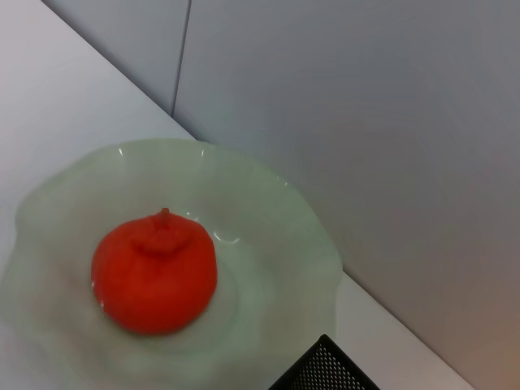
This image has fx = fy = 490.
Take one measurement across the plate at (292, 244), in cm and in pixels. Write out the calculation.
Physical size ≈ 21.9 cm
Edge pixels: (8, 264), (340, 264)
Apparent size = 340 - 8 = 332 px
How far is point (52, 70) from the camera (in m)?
0.49
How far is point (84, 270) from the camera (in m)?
0.35
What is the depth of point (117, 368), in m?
0.32
